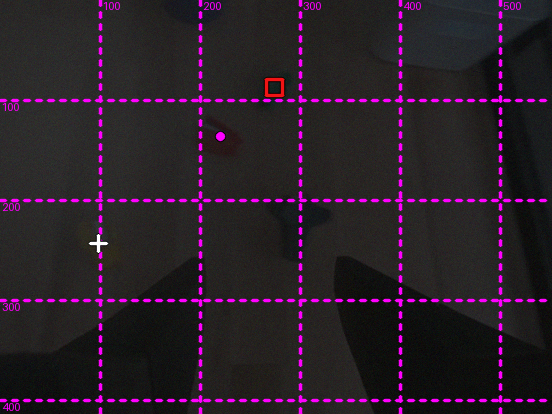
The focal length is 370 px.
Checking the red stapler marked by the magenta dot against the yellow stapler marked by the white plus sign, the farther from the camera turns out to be the red stapler.
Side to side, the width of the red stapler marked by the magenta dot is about 0.03 metres.
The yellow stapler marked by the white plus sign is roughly 0.02 metres across.
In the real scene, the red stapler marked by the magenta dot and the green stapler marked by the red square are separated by 0.07 metres, point to point.
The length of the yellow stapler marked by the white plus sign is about 0.04 metres.
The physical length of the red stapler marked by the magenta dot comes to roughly 0.04 metres.
